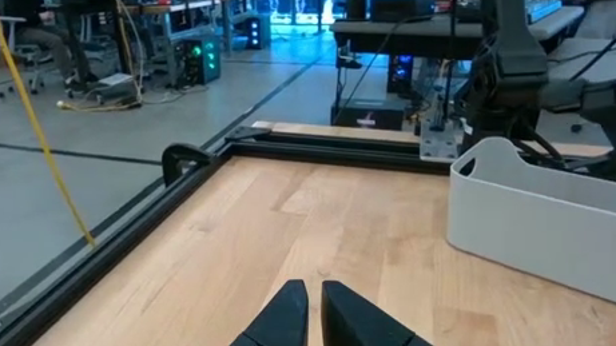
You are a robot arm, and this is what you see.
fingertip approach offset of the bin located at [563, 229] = 0.244 metres
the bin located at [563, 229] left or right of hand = right
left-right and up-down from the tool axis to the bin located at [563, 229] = 0.237 metres right and 0.078 metres down
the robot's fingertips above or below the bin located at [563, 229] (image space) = below
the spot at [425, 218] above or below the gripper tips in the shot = above
